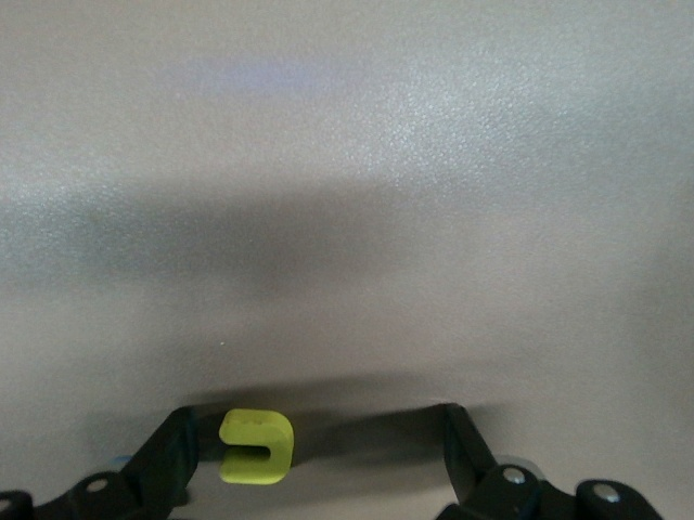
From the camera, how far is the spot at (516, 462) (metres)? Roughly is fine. In this image, the depth of the spot at (516, 462) is roughly 0.15 m.
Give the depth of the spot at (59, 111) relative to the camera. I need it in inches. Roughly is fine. From the viewpoint of this photo, the spot at (59, 111) is 5 in away.
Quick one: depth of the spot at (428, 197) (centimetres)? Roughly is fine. Seen from the camera, the spot at (428, 197) lies at a depth of 13 cm.
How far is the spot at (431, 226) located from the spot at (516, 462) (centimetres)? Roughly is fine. Going straight from the spot at (431, 226) to the spot at (516, 462) covers 9 cm.
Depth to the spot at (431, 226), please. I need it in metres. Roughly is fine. The spot at (431, 226) lies at roughly 0.13 m from the camera.
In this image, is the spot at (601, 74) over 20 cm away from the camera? nope
